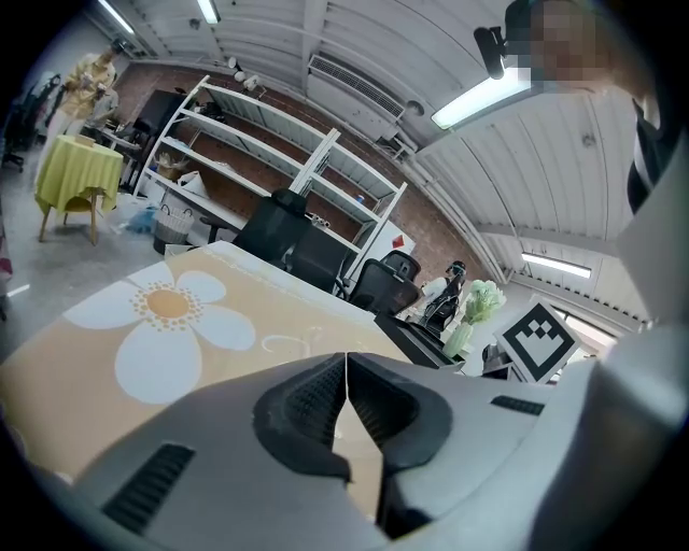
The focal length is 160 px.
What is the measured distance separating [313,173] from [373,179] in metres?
0.705

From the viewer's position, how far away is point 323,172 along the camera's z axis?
2.026 meters

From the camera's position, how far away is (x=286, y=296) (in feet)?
0.935

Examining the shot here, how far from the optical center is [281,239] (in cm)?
122.4

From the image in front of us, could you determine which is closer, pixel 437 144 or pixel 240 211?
pixel 437 144

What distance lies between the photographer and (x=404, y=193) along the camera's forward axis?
237.4 cm

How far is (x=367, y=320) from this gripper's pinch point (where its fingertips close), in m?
0.333

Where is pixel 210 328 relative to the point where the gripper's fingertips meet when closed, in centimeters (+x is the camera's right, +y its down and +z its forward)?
(-13.3, -0.3, 1.3)

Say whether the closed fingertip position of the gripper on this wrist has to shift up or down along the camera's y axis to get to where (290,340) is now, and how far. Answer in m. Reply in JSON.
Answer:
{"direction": "down", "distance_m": 0.027}

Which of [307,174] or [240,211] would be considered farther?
[240,211]

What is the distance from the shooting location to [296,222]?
49.86 inches

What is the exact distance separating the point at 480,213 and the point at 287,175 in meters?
3.245

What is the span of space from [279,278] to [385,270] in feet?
3.101

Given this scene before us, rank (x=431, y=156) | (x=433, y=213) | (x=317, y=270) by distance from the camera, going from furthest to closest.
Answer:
1. (x=433, y=213)
2. (x=431, y=156)
3. (x=317, y=270)

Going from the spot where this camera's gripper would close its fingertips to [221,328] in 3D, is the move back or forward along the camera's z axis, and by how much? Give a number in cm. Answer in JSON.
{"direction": "forward", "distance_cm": 2.3}

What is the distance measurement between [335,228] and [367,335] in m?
2.103

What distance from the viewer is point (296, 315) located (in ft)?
0.807

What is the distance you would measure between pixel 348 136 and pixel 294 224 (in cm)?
183.7

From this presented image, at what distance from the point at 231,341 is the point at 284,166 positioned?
85.13 inches

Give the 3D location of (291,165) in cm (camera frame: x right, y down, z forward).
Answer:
(-55.5, -115.4, 147.7)

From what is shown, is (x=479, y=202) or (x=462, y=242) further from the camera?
(x=462, y=242)

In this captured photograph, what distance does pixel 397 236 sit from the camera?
189.0cm

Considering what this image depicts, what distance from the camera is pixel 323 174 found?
203.9 centimetres

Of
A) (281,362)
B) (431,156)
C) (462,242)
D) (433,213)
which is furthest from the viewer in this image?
(462,242)

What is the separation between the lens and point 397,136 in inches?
68.03

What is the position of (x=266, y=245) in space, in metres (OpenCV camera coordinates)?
(-0.609, -0.227, 1.197)

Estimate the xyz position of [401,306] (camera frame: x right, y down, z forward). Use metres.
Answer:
(0.454, 0.251, 1.247)
